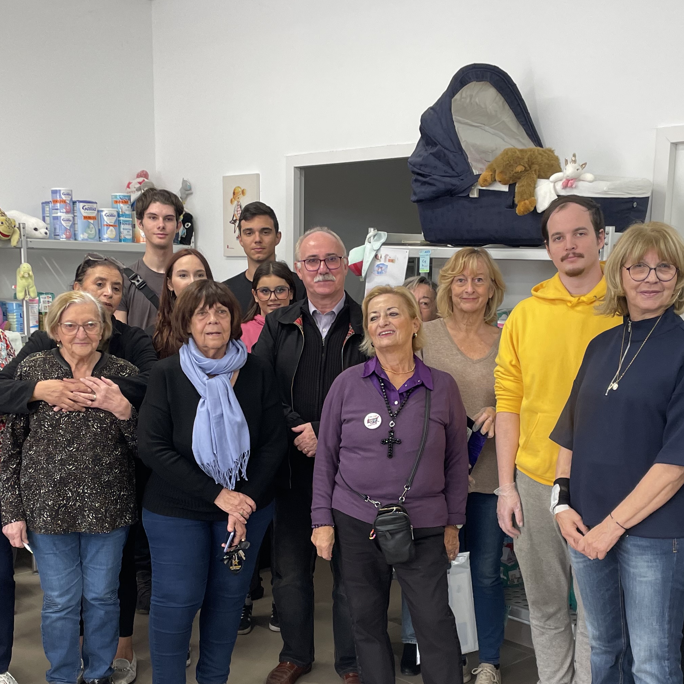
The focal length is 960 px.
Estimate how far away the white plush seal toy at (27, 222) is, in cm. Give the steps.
Edges: (6, 214), (48, 228)
True size ≈ 22.9 cm
Apparent size = √((48 − 6)² + (228 − 214)²) = 44 px
Depth = focal length × true size / apparent size = 960 × 22.9 / 44 = 499.6 cm
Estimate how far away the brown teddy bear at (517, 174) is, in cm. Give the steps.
Edges: (556, 155), (516, 213)
True size ≈ 25.8 cm
Apparent size = √((556 − 516)² + (213 − 155)²) = 70 px
Depth = focal length × true size / apparent size = 960 × 25.8 / 70 = 353.8 cm
